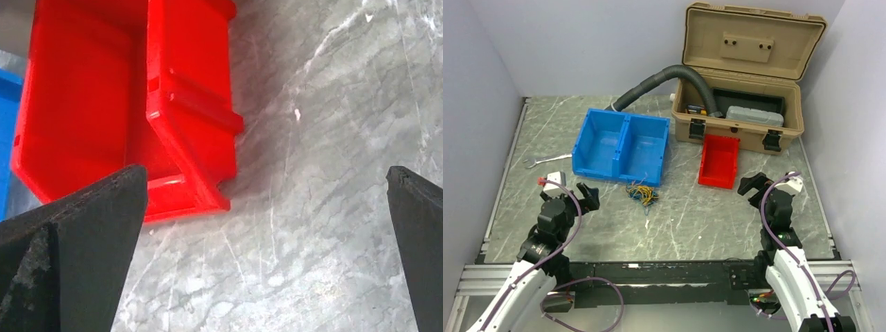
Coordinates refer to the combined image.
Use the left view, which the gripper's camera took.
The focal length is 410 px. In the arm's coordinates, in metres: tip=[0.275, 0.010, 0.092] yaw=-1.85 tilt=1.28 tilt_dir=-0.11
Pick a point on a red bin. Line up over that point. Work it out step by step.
Red bin: at (127, 67)
Going straight down, the gripper lands at: (348, 205)
Offset right in the image ~ -0.177 m
Offset up in the image ~ 0.124 m
Image right, in the arm's axes = (cos(yaw), sin(yaw)) = (cos(-1.85), sin(-1.85)) = (-0.276, -0.961)
Image up, in the arm's axes = (-sin(yaw), cos(yaw)) = (0.961, -0.276)
Move = offset right * image right + offset up * image up = -0.177 * (-0.276, -0.961) + 0.124 * (0.961, -0.276) = (0.168, 0.136) m
New position = tip + move = (0.275, 0.010) + (0.168, 0.136) = (0.443, 0.146) m
Distance to move = sqrt(0.168**2 + 0.136**2) = 0.216 m
Already lined up (within 0.02 m)? 0.216 >= 0.02, so no
